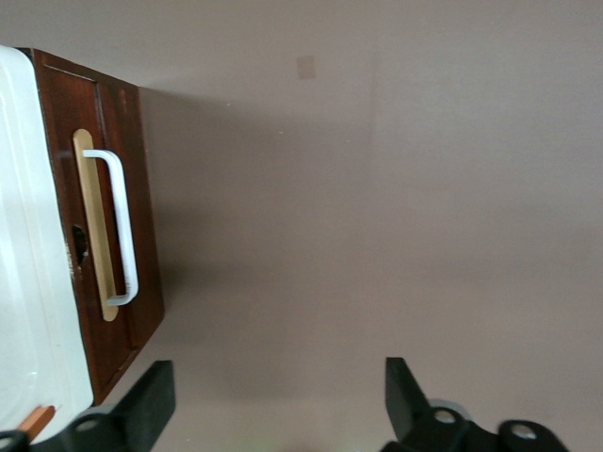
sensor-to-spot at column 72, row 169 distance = 35.0 cm
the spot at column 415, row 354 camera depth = 61.4 cm
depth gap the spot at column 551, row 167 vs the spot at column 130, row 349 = 8.8 cm
